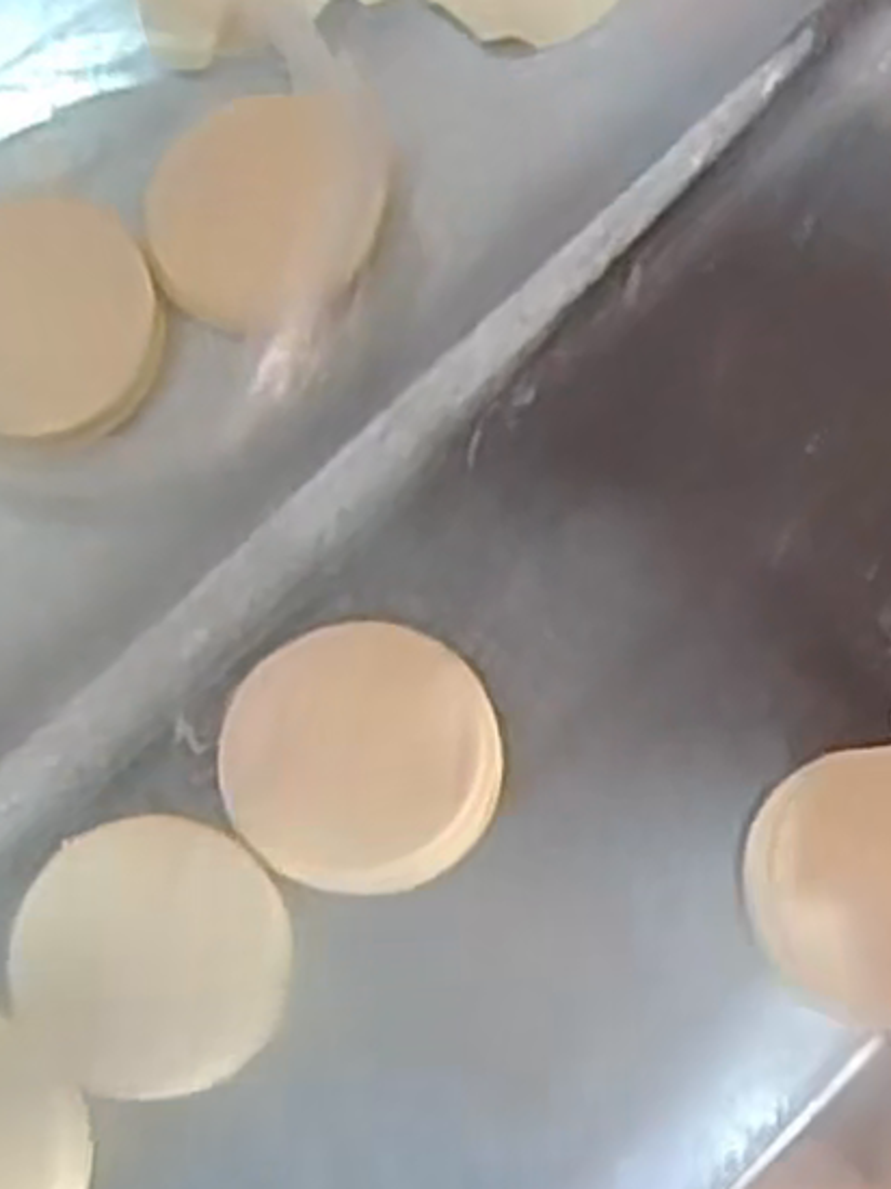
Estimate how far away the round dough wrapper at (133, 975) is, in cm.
49.9
